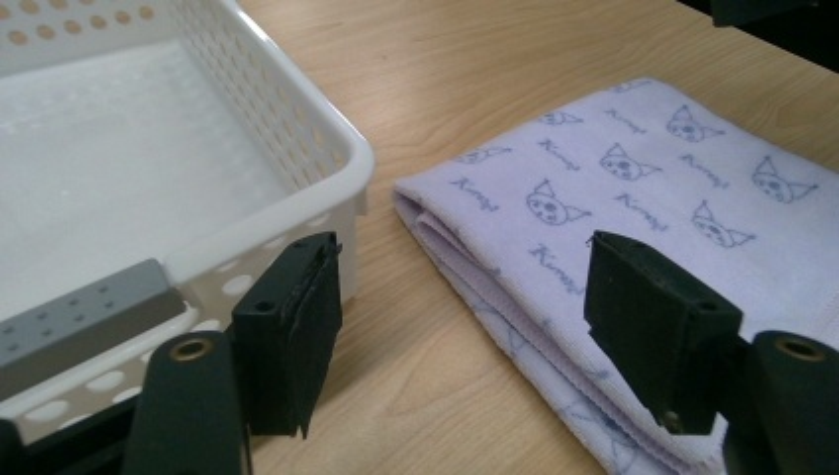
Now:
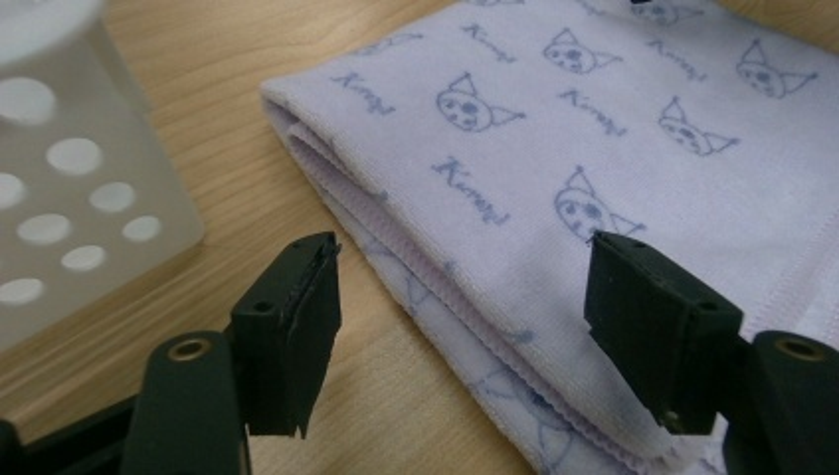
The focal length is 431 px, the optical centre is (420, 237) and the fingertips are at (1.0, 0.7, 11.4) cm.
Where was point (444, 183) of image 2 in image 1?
[538, 263]
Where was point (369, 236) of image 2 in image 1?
[478, 298]
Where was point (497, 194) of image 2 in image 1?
[576, 273]
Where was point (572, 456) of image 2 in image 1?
[637, 464]
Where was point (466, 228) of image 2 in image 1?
[556, 296]
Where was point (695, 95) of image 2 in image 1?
[720, 199]
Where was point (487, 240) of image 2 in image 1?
[572, 305]
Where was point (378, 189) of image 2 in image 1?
[493, 266]
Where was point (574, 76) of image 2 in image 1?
[626, 182]
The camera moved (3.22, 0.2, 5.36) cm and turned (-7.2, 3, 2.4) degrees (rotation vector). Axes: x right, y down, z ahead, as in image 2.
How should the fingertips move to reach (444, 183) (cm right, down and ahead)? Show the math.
Same point in image 1: (538, 263)
Lens distortion: small
With the camera's turn undone = (538, 263) rotated by (7.2, -3, -2.4) degrees = (514, 204)
Disparity in x = 514 - 444 = 70 px
Pixels from centre = 514 - 420 = 94 px
Depth = (focal length * move right - pixels from centre * move ahead) / disparity = (431 * 3.22 - 94 * 5.36) / 70 = (1387.82 - 503.84) / 70 = 883.98 / 70 = 12.6 cm
Right of the camera = (x - centre x) * depth / focal length = (444 - 420) * 12.6 / 431 = 0.7 cm
Down from the camera = (y - centre y) * depth / focal length = (183 - 237) * 12.6 / 431 = -1.6 cm
Offset = (right, down, depth) - fingertips = (0.7, -1.6, 12.6) - (1.0, 0.7, 11.4) = (-0.3, -2.3, 1.2) cm
Would closing now pinch that exact spot? no
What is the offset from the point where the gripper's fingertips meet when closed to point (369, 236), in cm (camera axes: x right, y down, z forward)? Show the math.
Same point in image 1: (478, 298)
Lens distortion: small
With the camera's turn undone = (478, 298) rotated by (7.2, -3, -2.4) degrees = (456, 241)
Disparity in x = 456 - 369 = 87 px
Pixels from centre = 456 - 420 = 36 px
Depth = (focal length * move right - pixels from centre * move ahead) / disparity = (431 * 3.22 - 36 * 5.36) / 87 = (1387.82 - 192.96) / 87 = 1194.86 / 87 = 13.7 cm
Right of the camera = (x - centre x) * depth / focal length = (369 - 420) * 13.7 / 431 = -1.6 cm
Down from the camera = (y - centre y) * depth / focal length = (236 - 237) * 13.7 / 431 = 0.0 cm
Offset = (right, down, depth) - fingertips = (-1.6, 0.0, 13.7) - (1.0, 0.7, 11.4) = (-2.6, -0.7, 2.3) cm
Would closing now pinch that exact spot? no
